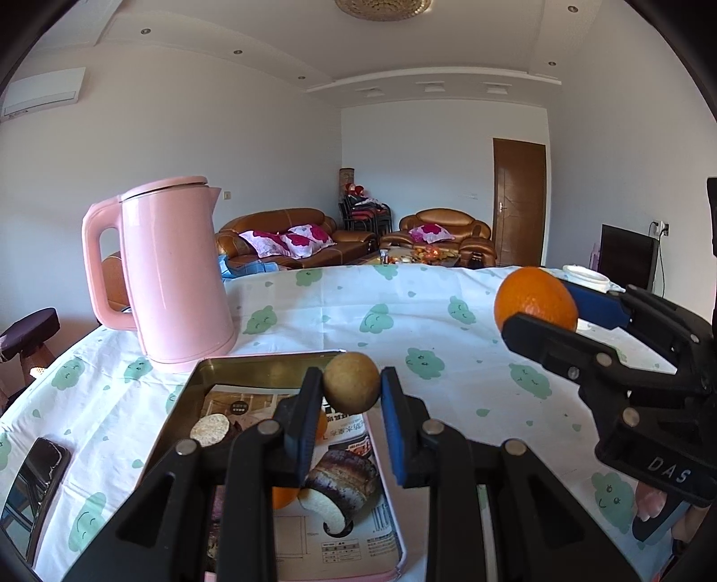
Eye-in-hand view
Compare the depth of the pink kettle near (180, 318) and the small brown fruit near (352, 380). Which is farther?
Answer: the pink kettle
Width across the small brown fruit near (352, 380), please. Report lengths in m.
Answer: approximately 0.023 meters
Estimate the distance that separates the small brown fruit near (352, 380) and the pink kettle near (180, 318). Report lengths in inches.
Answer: approximately 10.5 inches
